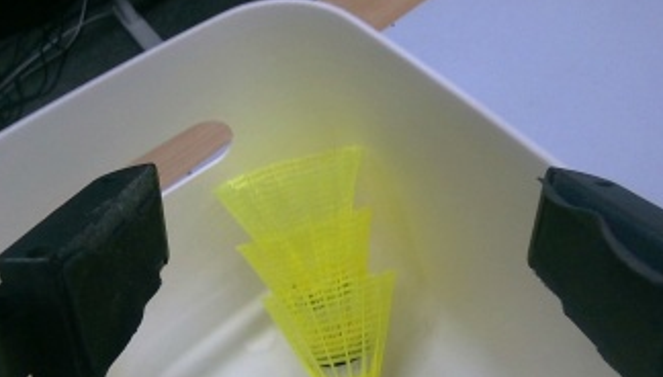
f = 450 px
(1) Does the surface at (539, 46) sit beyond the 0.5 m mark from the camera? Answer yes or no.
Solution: no
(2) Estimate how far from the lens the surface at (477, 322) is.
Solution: approximately 0.203 m
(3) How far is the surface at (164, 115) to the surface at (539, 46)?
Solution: approximately 0.287 m
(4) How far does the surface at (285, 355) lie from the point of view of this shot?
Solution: approximately 0.232 m
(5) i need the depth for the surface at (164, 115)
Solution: approximately 0.170 m
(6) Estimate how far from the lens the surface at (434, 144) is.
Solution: approximately 0.150 m
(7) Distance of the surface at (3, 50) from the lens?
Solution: approximately 1.552 m
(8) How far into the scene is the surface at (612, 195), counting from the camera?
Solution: approximately 0.082 m
